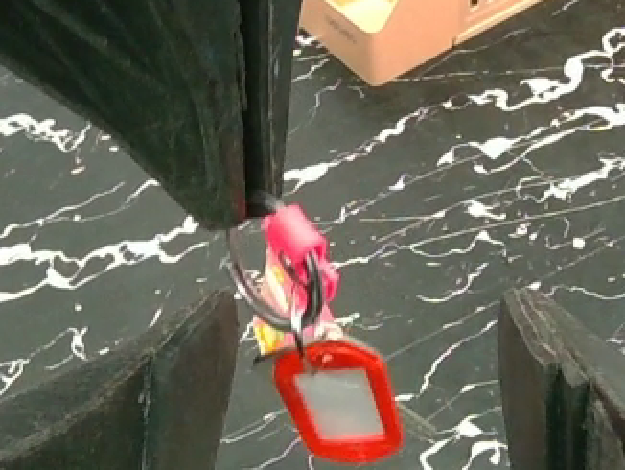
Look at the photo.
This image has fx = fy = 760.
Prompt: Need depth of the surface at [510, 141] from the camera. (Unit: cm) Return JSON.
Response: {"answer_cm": 42.7}

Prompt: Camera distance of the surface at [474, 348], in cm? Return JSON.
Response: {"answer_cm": 34.8}

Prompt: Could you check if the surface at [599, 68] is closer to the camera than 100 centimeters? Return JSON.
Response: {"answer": true}

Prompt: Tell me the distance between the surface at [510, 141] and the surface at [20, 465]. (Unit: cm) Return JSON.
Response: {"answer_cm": 39.3}

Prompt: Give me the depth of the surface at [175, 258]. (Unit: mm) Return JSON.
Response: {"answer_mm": 406}

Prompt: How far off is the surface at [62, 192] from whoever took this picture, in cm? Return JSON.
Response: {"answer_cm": 44.6}

